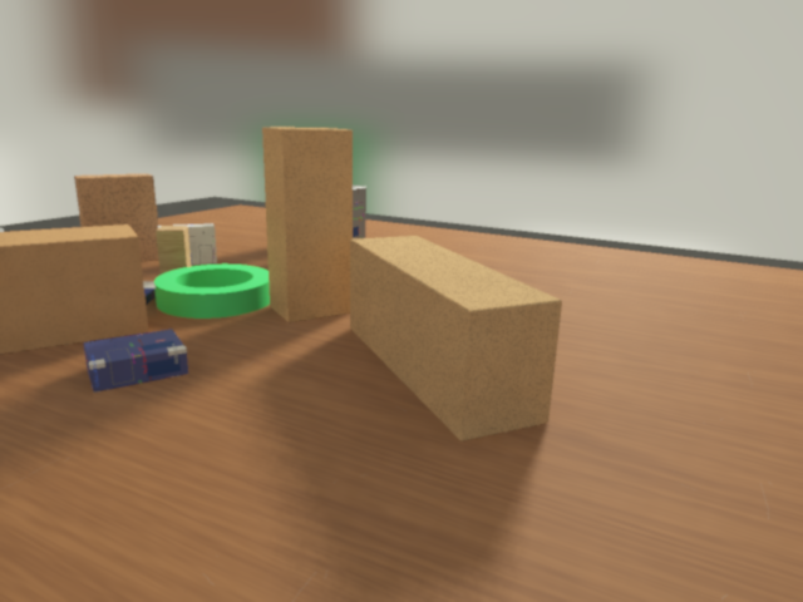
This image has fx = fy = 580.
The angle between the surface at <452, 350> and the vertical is 0°.
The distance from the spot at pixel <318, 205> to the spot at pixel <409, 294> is 16.9 centimeters.
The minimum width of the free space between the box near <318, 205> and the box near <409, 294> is 3.9 centimeters.
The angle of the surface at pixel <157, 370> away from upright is 0°.
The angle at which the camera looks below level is 17°.
